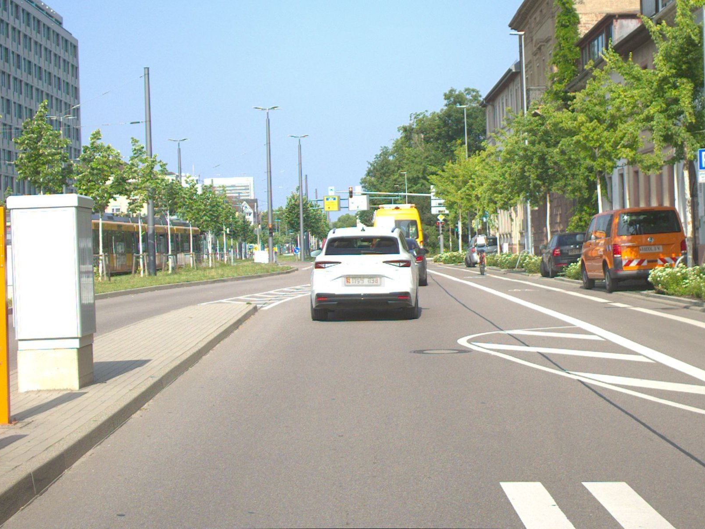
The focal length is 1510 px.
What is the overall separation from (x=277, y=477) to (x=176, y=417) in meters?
3.31

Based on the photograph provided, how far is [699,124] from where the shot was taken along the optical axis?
31.0m

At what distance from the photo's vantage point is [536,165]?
5631 cm

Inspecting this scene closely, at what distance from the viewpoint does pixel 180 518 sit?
27.7 ft

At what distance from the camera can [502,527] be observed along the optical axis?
26.7ft

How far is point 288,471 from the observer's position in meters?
9.98

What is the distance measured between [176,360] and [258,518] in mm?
9046

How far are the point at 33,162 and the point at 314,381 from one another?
31.3 m

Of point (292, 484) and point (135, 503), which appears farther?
point (292, 484)

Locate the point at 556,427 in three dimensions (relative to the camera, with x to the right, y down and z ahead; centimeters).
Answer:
(165, 131, 1222)

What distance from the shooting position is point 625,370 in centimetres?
1679

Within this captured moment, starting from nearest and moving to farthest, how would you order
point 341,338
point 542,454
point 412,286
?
point 542,454 → point 341,338 → point 412,286

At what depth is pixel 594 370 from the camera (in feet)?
55.1

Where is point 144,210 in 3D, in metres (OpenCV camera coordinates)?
(-8.99, -2.33, 65.46)

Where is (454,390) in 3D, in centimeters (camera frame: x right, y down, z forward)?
(102, 124, 1499)

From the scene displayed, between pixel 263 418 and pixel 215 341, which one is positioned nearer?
pixel 263 418

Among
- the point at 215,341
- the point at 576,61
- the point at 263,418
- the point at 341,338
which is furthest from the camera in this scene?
the point at 576,61

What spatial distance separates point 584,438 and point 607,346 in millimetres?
8709

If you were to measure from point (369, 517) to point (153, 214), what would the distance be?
58.2 meters

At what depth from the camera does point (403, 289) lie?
24.6 metres

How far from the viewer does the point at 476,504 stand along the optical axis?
28.9ft

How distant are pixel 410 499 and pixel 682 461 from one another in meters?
2.47
